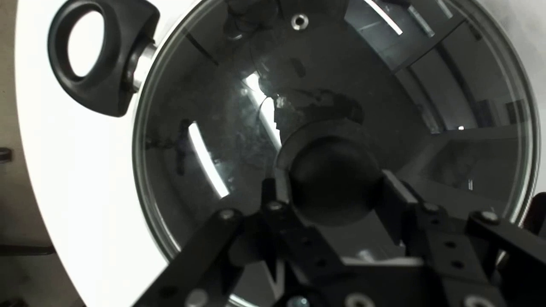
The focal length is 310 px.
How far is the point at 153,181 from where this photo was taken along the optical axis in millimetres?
216

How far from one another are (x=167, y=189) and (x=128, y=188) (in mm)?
147

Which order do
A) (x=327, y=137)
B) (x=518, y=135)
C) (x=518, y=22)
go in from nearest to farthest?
(x=327, y=137) < (x=518, y=135) < (x=518, y=22)

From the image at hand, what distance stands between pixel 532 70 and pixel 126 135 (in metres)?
0.385

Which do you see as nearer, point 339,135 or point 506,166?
point 339,135

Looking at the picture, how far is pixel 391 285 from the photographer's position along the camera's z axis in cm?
8.8

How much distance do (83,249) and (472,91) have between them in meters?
0.409

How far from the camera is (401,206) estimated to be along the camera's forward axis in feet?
0.450

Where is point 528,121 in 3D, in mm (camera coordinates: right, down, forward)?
(153, -20, 188)

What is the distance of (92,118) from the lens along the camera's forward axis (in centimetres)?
32.7

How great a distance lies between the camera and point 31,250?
118.5 cm

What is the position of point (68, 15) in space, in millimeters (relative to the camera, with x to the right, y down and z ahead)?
(-128, -86, 195)

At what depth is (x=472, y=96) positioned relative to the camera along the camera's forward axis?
0.197m

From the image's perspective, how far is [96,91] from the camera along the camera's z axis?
21.1 cm

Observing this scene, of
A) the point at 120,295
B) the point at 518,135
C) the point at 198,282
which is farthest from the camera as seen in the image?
the point at 120,295

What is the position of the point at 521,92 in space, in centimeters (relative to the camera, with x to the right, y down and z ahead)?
(14.7, -3.7, 18.6)

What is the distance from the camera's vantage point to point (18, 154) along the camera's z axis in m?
1.155

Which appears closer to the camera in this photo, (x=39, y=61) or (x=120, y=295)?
(x=39, y=61)

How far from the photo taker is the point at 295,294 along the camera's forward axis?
86mm

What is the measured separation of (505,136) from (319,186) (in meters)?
0.130

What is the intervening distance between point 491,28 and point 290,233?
175 mm

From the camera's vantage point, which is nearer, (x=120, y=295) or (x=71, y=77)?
(x=71, y=77)

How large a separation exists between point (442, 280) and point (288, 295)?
4.0cm
